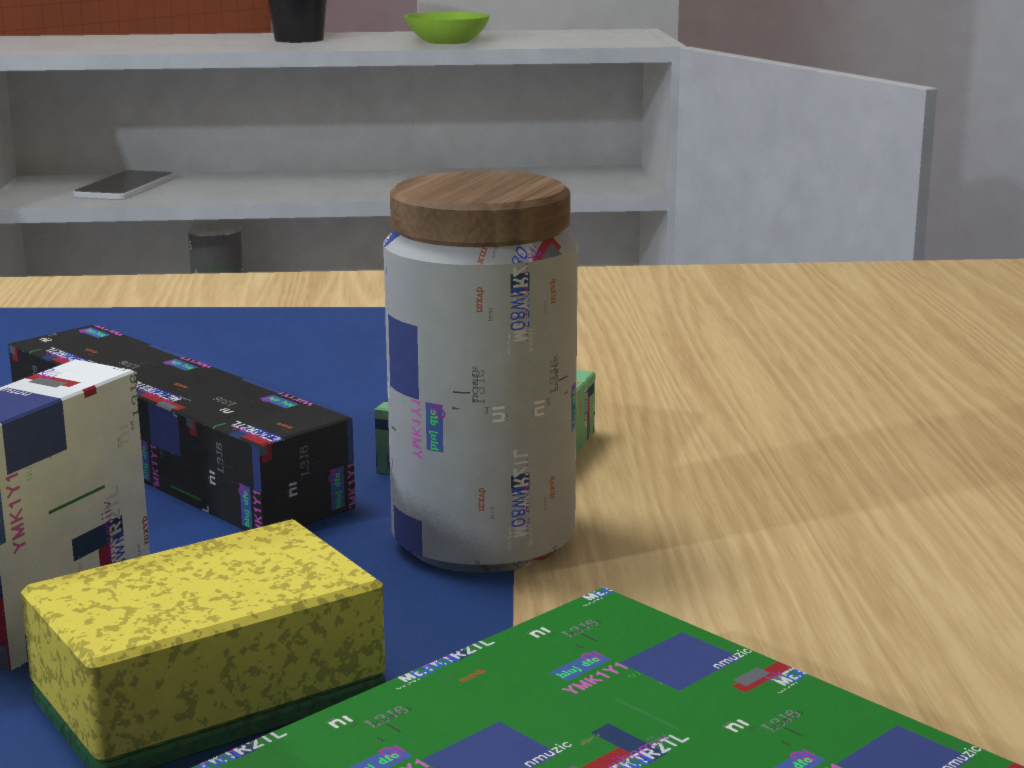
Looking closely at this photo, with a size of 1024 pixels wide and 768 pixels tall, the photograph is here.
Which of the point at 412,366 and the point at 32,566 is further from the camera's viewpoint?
the point at 412,366

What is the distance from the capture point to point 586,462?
0.68 m

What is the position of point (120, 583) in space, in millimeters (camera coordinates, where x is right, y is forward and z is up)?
(-118, 481, -60)

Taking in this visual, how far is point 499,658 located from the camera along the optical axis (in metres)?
0.46

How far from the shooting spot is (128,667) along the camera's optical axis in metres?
0.44

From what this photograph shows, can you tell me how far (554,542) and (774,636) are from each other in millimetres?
92

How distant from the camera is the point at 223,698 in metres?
0.46

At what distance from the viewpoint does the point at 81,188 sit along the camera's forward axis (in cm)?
193.6

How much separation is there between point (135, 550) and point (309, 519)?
8.5cm

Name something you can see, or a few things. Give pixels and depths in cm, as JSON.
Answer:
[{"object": "jar", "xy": [481, 368], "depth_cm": 54.7}, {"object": "box", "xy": [217, 431], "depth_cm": 61.2}]

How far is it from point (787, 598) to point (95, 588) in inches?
9.27

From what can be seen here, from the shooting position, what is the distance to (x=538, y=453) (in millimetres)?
564

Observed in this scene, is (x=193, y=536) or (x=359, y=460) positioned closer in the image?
(x=193, y=536)

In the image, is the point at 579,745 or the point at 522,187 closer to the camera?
the point at 579,745

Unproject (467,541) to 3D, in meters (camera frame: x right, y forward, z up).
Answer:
(-0.016, 0.568, -0.056)

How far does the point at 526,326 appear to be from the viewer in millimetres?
547

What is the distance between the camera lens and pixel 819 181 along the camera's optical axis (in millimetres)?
1679

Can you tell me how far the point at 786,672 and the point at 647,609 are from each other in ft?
0.18
